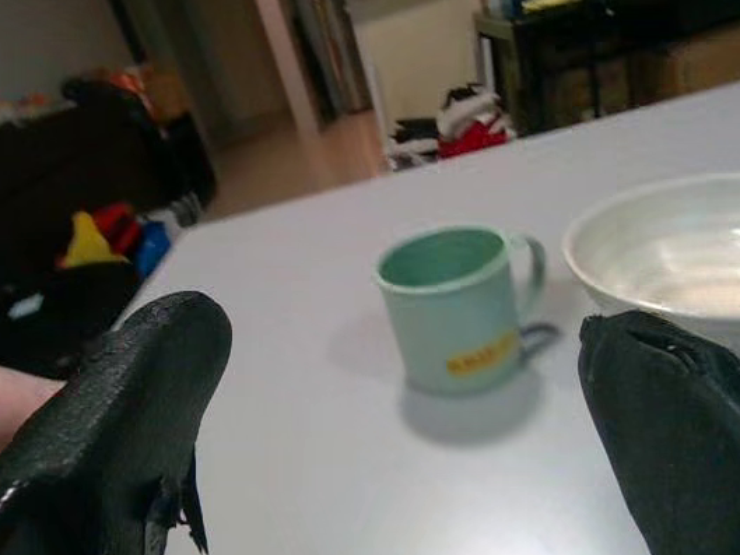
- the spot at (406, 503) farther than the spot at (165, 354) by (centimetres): 21
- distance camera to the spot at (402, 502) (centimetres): 29
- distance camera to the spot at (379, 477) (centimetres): 31
